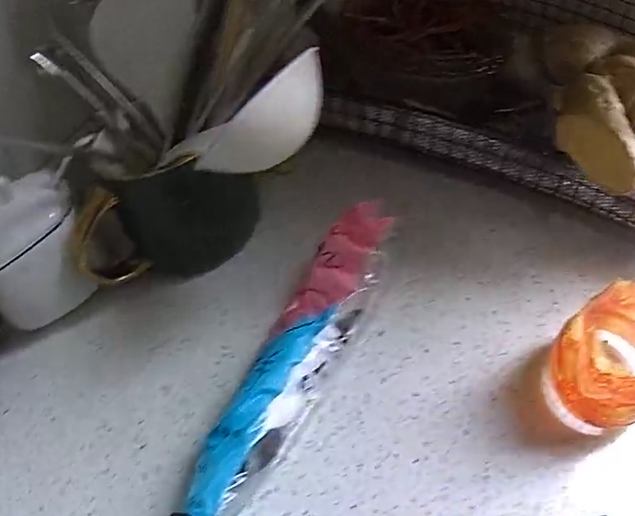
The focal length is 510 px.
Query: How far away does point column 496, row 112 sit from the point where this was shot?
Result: ~0.305 m
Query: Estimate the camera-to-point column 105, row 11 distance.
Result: ~0.262 m
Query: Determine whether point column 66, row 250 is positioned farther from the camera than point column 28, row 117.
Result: no
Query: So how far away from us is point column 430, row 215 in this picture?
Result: ~0.311 m
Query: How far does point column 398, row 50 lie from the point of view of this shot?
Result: ~0.315 m
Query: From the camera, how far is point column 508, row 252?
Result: ~0.287 m
